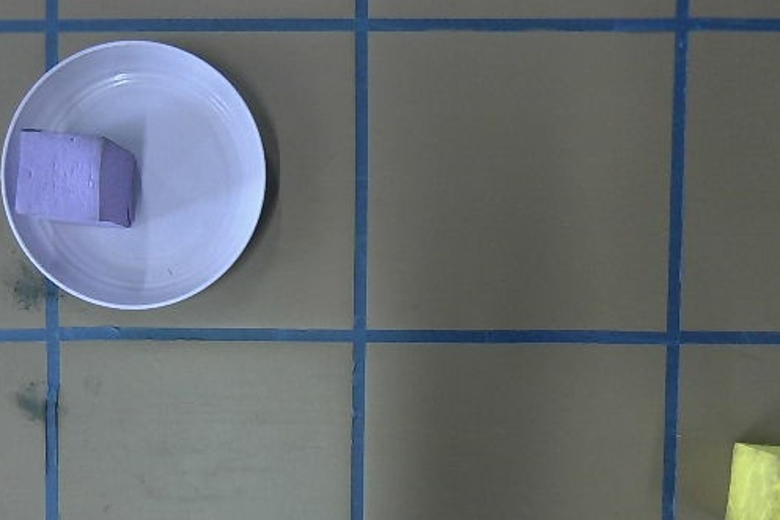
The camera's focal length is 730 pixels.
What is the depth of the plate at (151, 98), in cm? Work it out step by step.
True size ≈ 19.9 cm
Opposite edges: (132, 41), (132, 308)
Size in pixels = 308 − 41 = 267 px
Depth = focal length × true size / size in pixels = 730 × 19.9 / 267 = 54.4 cm
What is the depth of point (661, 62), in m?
0.550
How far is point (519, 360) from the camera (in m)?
0.559
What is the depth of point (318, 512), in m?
0.567
